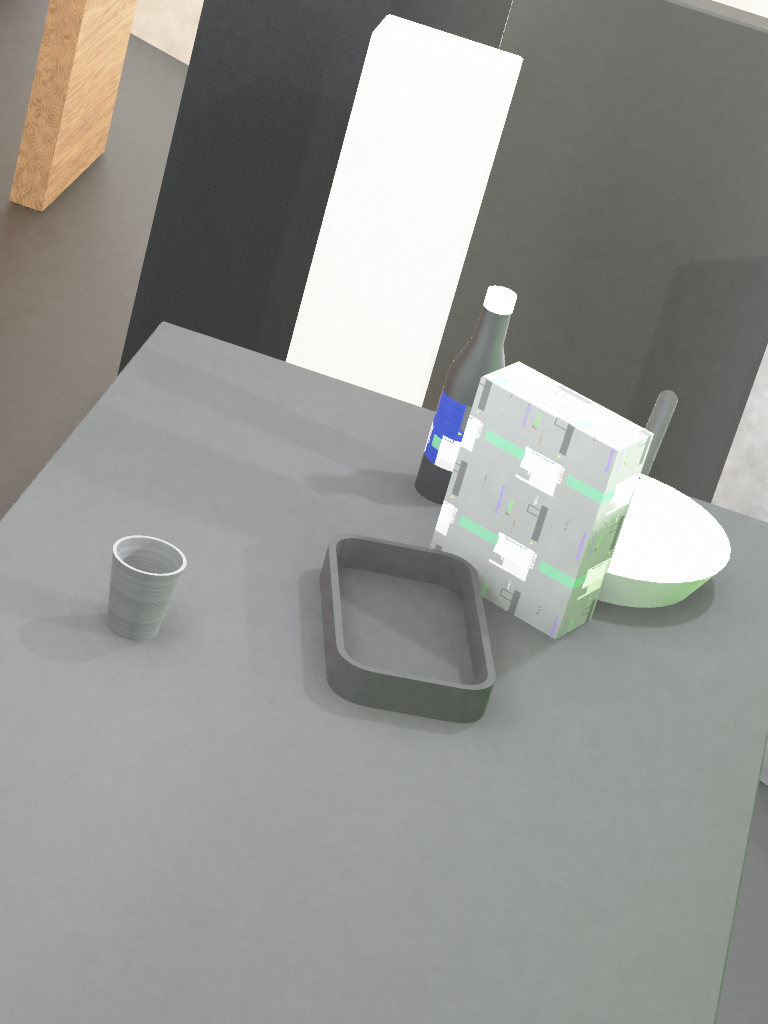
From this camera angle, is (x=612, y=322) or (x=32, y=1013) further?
(x=612, y=322)

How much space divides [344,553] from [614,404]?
166.3 cm

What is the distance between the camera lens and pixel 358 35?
13.967 ft

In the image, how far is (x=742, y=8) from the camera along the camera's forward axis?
16.915 ft

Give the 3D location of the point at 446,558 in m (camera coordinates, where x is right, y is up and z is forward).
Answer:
(0.060, -0.045, 2.591)

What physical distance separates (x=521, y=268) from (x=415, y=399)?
0.930 ft

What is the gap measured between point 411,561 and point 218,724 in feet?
1.18

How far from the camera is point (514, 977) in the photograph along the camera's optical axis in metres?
2.10

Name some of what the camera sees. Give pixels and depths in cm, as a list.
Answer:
- cup [142, 585]: 234.8 cm
- box [540, 496]: 254.1 cm

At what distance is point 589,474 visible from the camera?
98.55 inches

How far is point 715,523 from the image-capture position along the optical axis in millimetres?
2779

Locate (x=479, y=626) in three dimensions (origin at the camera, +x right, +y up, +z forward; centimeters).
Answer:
(8.8, -10.6, 249.0)

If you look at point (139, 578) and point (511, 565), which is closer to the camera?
point (139, 578)

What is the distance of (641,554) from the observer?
2766 millimetres

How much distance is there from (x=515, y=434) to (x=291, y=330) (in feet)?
6.53

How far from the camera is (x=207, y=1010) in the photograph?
197.2 cm

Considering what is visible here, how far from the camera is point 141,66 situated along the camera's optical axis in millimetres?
5998

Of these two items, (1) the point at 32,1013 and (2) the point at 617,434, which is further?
(2) the point at 617,434
